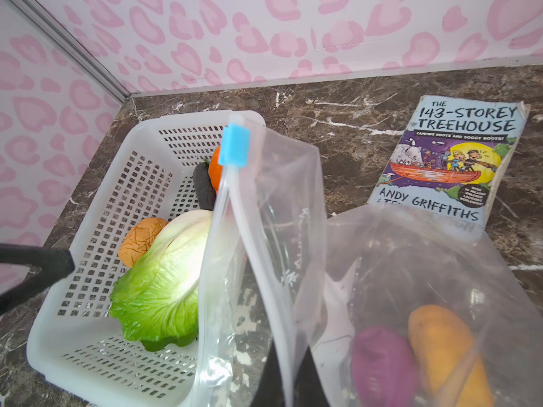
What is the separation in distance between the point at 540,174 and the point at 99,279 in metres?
0.632

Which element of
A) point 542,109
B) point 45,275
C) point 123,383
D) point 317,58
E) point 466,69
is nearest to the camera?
point 45,275

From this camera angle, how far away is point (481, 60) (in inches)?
14.04

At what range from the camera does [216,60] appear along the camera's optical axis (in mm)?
533

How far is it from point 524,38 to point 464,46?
0.078 metres

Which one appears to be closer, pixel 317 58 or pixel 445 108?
pixel 445 108

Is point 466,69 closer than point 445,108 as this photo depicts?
No

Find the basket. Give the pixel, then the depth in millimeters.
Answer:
(140,239), 371 millimeters

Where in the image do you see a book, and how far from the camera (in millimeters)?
(450, 158), 288 millimeters

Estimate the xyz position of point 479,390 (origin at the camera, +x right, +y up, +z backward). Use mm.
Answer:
(182, -153, -185)

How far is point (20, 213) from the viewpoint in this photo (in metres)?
0.565

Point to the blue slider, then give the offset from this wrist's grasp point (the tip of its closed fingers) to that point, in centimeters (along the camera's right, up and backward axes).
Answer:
[234, 144], offset (-2.0, 7.2, 0.6)

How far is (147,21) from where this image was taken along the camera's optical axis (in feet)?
1.642

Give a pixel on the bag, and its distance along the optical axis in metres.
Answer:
(448, 352), 0.210 metres

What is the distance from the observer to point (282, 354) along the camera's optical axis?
0.071 meters

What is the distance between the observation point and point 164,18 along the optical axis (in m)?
0.484

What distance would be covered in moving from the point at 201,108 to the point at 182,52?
0.121 metres

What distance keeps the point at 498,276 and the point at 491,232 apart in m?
0.050

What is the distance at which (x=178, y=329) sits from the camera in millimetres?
291

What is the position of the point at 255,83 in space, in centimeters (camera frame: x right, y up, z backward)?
(-3.5, 25.6, -52.8)

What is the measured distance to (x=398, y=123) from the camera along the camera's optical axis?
363 mm
